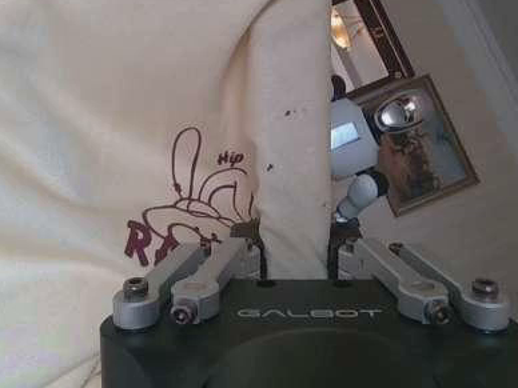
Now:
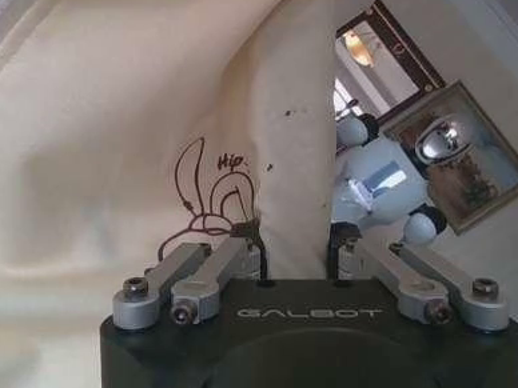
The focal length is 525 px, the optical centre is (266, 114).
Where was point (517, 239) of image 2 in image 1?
[448, 230]
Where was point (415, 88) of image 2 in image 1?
[386, 73]
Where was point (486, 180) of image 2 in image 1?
[432, 171]
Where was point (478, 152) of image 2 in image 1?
[431, 144]
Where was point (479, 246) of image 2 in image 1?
[413, 230]
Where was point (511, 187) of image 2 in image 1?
[454, 182]
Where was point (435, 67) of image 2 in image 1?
[408, 56]
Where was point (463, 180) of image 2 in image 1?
[412, 167]
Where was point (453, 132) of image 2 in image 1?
[412, 106]
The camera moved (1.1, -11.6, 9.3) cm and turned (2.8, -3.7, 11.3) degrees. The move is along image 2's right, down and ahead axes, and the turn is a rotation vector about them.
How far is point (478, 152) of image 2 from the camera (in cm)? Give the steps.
In image 1: (431, 144)
Lens distortion: small
Corrected for the turn = (431, 144) rotated by (-2.8, 3.7, -11.3) degrees = (475, 133)
Shift in y = 133 − 152 = -19 px
Pixels from centre = 133 − 114 = 19 px
Depth = (focal length × move down − pixels from centre × move ahead) ÷ shift = (525 × (-11.6) − 19 × 9.3) ÷ (-19) = (-6090 − 176.7) ÷ (-19) = -6266.7 ÷ (-19) = 329.8 cm
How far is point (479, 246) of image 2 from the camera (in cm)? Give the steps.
In image 1: (413, 230)
Lens distortion: small
Corrected for the turn = (413, 230) rotated by (-2.8, 3.7, -11.3) degrees = (475, 224)
Shift in y = 224 − 246 = -22 px
Pixels from centre = 224 − 114 = 110 px
Depth = (focal length × move down − pixels from centre × move ahead) ÷ shift = (525 × (-11.6) − 110 × 9.3) ÷ (-22) = (-6090 − 1023) ÷ (-22) = -7113 ÷ (-22) = 323.3 cm
